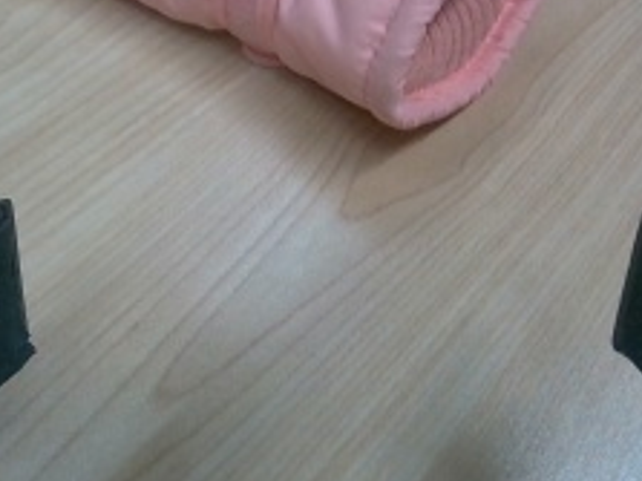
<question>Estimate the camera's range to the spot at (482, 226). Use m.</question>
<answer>I'd estimate 0.153 meters.</answer>
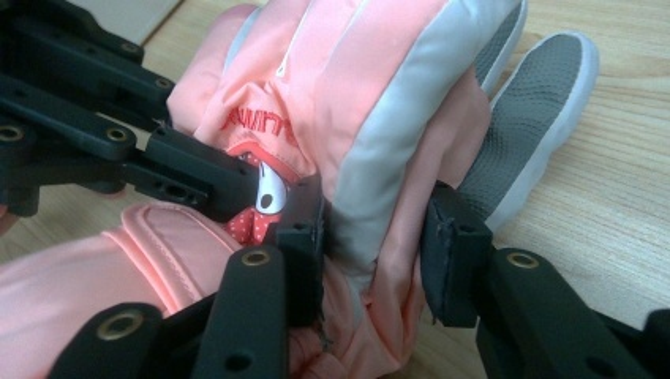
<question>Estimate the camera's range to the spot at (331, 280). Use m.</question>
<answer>I'd estimate 0.084 meters.</answer>
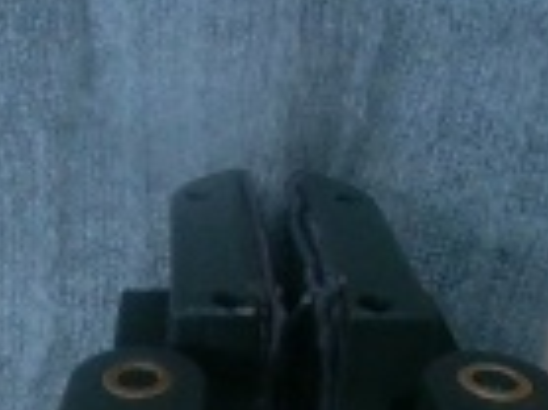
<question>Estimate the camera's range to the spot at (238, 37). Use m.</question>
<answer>I'd estimate 0.110 meters.</answer>
